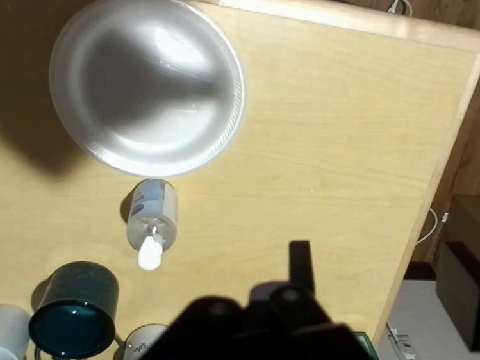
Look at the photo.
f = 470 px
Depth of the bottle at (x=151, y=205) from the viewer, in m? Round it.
0.56 meters, roughly.
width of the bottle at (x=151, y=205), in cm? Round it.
That'd be about 6 centimeters.
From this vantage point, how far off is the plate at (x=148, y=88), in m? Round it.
0.56 meters from the camera.
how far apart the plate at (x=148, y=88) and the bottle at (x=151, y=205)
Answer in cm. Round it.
My estimate is 14 centimeters.
